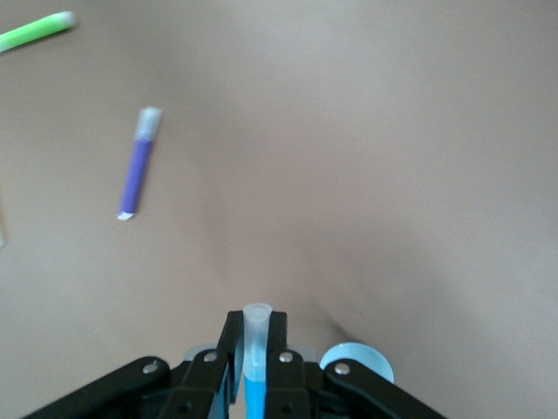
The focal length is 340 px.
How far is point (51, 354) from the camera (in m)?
0.489
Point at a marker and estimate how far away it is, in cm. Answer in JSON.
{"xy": [150, 115], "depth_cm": 37.0}
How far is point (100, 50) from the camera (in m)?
0.375
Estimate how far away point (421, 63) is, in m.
0.298
